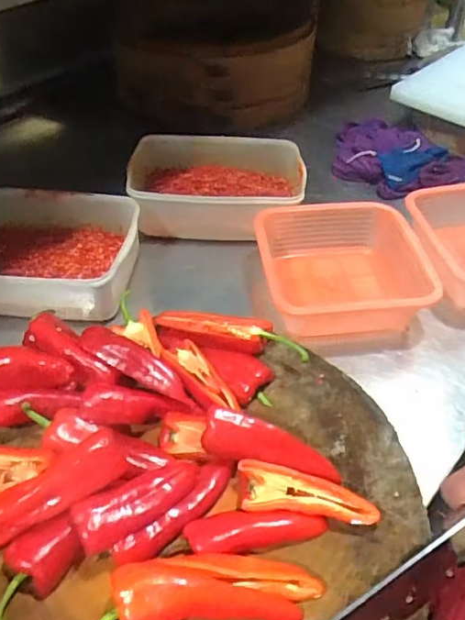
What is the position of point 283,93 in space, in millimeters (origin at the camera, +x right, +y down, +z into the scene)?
(105, -445, 1078)

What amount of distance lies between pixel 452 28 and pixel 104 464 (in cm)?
140.2

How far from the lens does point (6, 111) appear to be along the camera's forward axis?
1.126 meters

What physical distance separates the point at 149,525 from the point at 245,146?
650mm

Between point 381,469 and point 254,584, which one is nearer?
point 254,584

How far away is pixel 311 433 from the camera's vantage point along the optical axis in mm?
515

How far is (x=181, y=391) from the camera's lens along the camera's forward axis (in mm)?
511

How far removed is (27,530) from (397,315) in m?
0.486

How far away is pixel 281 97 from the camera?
1.087m

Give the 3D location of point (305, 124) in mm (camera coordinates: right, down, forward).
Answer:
(157, -399, 1130)

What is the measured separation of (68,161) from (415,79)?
2.504 ft

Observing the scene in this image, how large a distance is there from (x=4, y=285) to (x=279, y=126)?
704 millimetres

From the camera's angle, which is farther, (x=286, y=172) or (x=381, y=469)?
(x=286, y=172)

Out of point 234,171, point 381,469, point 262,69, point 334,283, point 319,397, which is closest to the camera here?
point 381,469

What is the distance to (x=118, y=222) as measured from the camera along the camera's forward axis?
0.785m

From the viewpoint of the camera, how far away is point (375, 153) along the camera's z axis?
93.7cm

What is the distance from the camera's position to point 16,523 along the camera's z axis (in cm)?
42.5

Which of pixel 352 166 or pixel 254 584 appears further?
pixel 352 166

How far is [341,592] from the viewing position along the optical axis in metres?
0.415

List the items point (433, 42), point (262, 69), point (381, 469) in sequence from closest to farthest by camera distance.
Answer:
point (381, 469) < point (262, 69) < point (433, 42)

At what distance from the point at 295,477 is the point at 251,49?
2.726ft

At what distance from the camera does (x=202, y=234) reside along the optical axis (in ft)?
2.718

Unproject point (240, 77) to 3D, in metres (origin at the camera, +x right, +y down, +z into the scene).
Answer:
(0.016, -0.448, 1.013)
